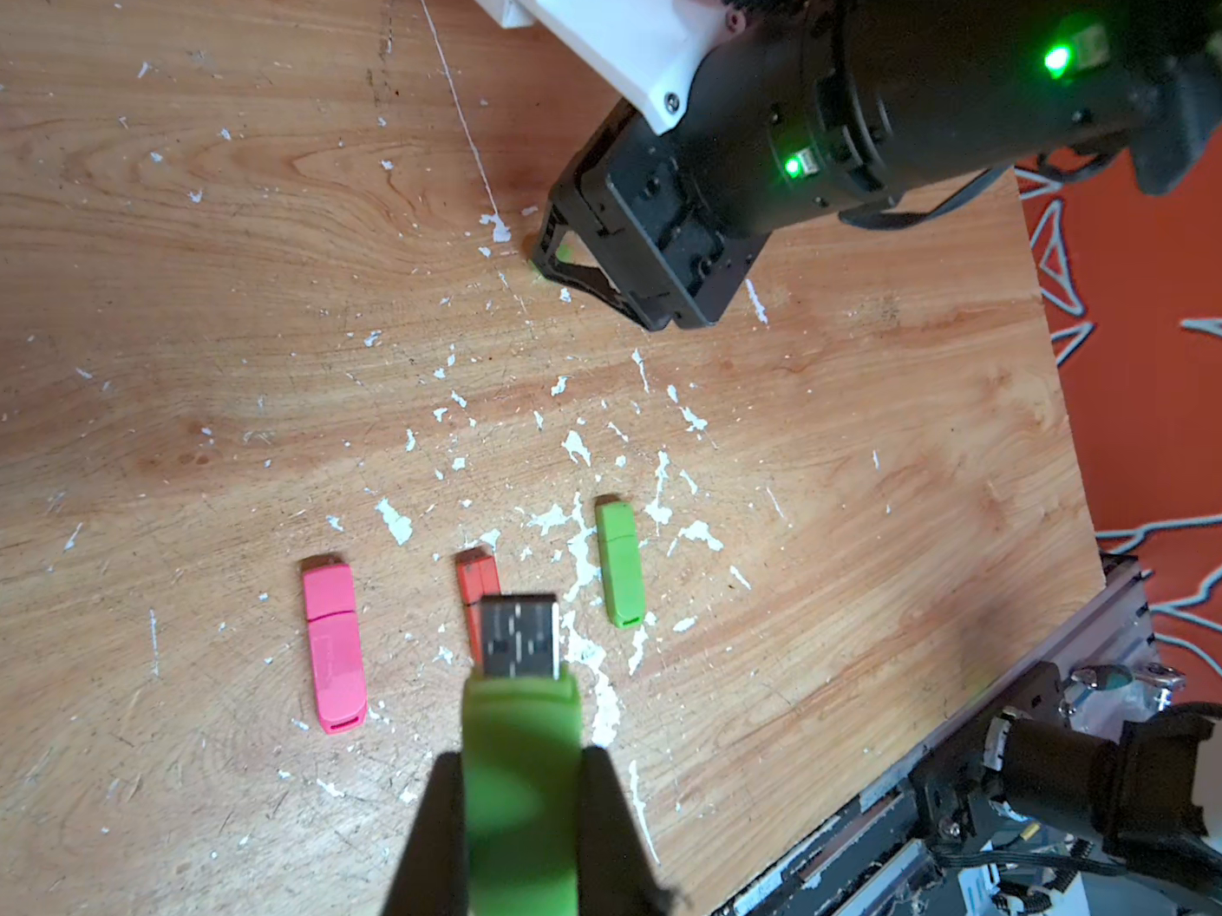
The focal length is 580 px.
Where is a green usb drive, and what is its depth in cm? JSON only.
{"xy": [619, 544], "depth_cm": 29.0}
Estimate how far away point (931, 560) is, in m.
0.42
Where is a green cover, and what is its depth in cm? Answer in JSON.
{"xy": [521, 714], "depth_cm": 8.4}
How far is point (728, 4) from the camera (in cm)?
18.4
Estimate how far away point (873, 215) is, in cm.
19.6
